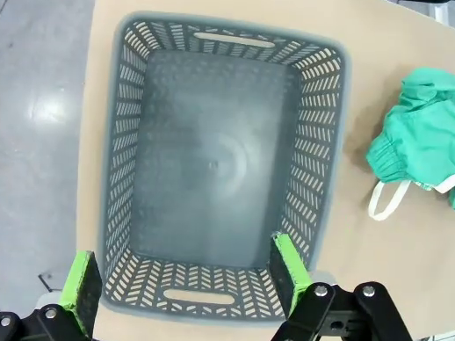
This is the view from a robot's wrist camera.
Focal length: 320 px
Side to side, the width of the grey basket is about twenty-two centimetres.
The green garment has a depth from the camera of thirty-one centimetres.
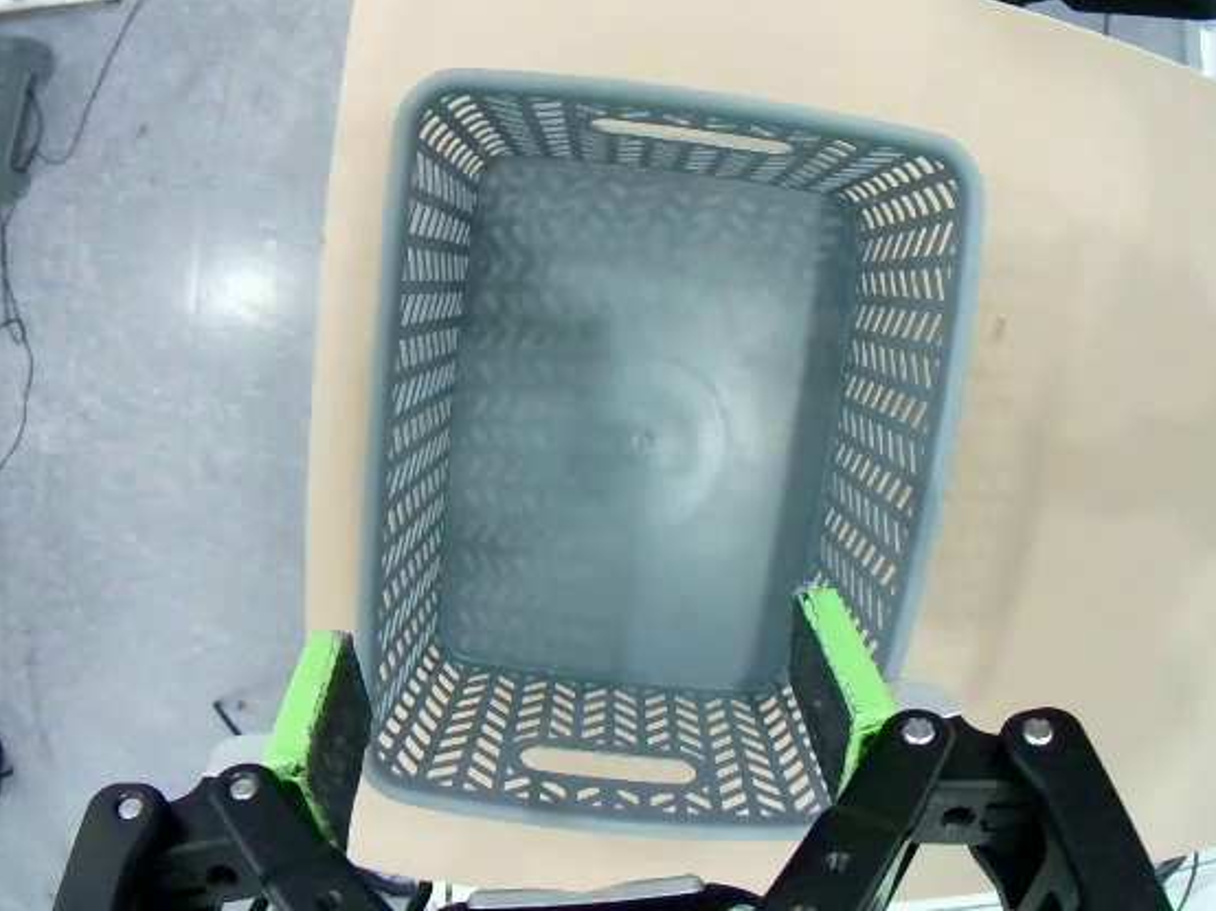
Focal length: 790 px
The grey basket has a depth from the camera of forty centimetres.
